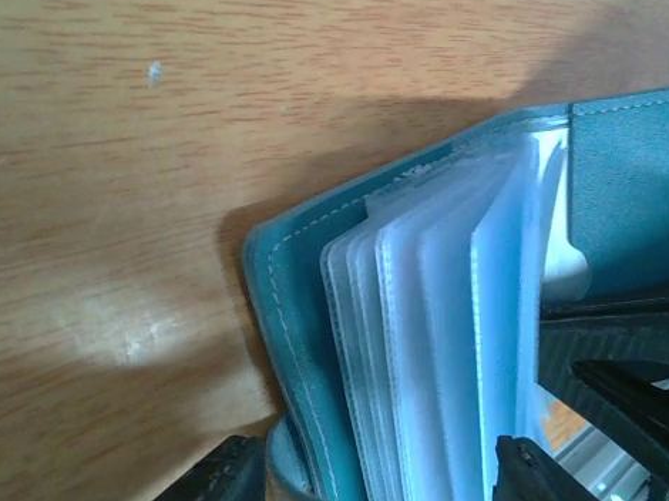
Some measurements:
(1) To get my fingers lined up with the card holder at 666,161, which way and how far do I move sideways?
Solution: 7.7 cm right
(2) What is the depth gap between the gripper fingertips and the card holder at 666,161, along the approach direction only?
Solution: 7.8 cm
